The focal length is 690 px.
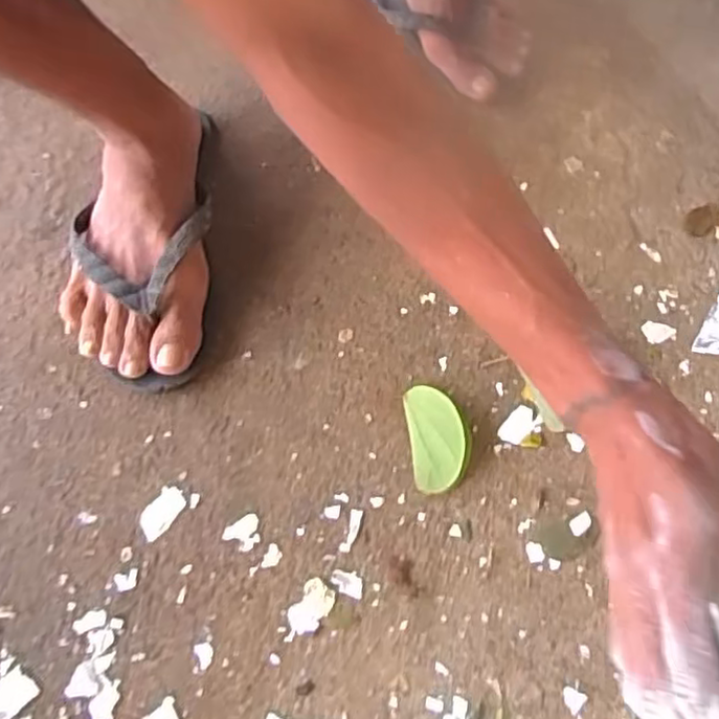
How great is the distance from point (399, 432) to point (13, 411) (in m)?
0.26

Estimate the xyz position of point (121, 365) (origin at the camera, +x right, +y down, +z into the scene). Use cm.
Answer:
(-15.3, -0.4, 51.7)

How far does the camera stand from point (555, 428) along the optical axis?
463 millimetres

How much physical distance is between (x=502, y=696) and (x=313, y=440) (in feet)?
0.63

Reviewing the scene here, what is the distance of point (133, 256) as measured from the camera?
517 millimetres

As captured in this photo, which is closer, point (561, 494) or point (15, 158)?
point (561, 494)

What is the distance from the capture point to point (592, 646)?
0.43 metres

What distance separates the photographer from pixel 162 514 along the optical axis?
50.3cm

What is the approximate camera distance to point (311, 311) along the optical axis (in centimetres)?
53.1

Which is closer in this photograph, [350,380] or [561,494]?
[561,494]

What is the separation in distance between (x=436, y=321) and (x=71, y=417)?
25.6 cm

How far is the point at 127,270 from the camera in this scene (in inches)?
20.46

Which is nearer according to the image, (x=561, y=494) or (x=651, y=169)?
(x=561, y=494)

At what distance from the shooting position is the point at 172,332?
514 mm

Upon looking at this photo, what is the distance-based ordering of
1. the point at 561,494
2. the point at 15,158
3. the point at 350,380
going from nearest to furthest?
the point at 561,494 < the point at 350,380 < the point at 15,158

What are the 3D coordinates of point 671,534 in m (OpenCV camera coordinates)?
(0.131, 0.071, 0.287)

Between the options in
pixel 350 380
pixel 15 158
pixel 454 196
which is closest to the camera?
pixel 454 196

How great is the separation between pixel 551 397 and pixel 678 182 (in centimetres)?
27.7

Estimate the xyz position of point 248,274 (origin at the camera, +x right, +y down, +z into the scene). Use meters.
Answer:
(-0.080, -0.070, 0.548)

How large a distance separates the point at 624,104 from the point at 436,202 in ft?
1.10

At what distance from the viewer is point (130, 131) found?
18.06 inches

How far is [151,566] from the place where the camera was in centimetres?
49.4

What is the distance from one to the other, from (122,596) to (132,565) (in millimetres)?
16
